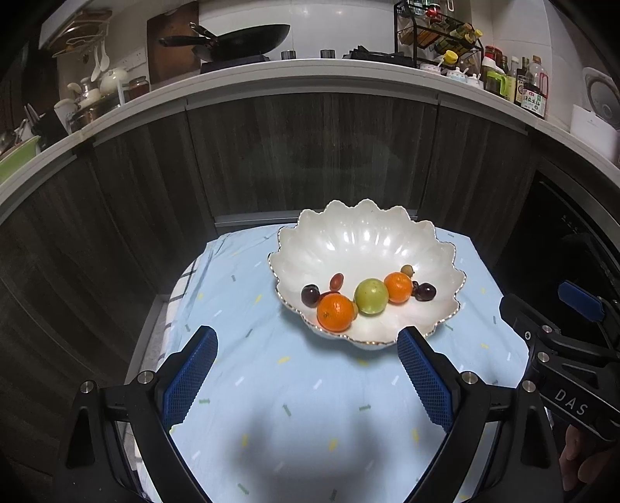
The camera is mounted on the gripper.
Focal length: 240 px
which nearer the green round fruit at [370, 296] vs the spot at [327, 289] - the green round fruit at [370, 296]
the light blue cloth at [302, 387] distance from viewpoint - 25.9 cm
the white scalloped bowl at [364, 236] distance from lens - 42.7 cm
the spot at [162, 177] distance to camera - 53.1 cm
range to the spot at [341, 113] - 44.9 cm
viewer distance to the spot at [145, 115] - 40.2 cm
